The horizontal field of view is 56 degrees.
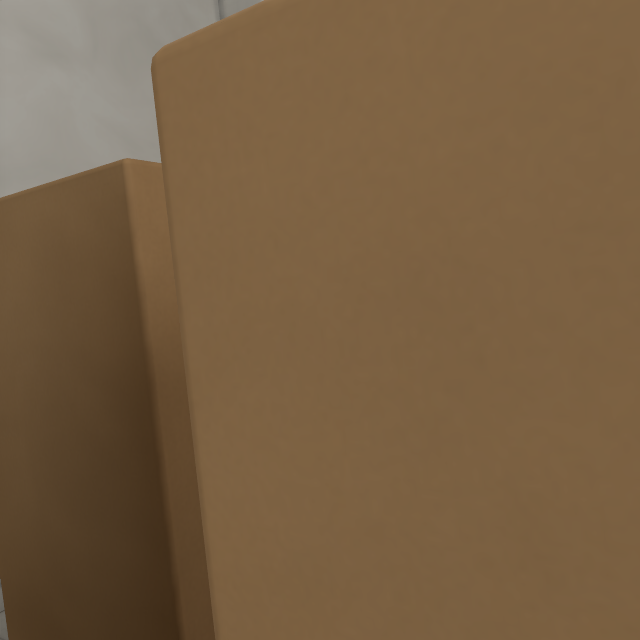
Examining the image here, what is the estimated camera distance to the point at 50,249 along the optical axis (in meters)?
1.028

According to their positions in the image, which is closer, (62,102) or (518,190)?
(518,190)

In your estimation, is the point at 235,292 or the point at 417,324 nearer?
the point at 417,324

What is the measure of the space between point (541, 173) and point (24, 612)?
4.470 feet

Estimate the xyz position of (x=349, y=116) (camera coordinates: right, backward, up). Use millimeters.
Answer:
(11, -232, 79)

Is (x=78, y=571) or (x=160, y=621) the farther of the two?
(x=78, y=571)

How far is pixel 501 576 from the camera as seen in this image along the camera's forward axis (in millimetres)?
216

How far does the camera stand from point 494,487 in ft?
0.703

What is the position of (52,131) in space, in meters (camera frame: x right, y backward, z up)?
(-0.945, -2.115, 0.666)

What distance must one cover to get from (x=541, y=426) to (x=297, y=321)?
0.347ft

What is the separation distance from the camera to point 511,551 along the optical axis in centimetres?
21.3

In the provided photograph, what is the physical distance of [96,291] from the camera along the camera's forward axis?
969 mm

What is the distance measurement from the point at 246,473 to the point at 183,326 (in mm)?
78

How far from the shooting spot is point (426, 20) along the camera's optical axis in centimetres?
21.1

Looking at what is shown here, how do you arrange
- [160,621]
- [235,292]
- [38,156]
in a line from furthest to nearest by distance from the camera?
[38,156]
[160,621]
[235,292]

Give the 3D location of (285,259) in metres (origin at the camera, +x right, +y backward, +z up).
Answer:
(-0.015, -0.256, 0.026)

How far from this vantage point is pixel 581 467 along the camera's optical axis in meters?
0.197

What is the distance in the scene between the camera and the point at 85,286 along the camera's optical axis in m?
0.984

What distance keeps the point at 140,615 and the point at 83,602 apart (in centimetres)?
15.9

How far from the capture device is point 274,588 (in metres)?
0.278

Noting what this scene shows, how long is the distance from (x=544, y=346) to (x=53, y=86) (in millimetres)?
2338

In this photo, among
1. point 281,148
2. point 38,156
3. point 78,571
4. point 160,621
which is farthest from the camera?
point 38,156

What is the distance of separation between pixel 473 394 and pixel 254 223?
0.119m
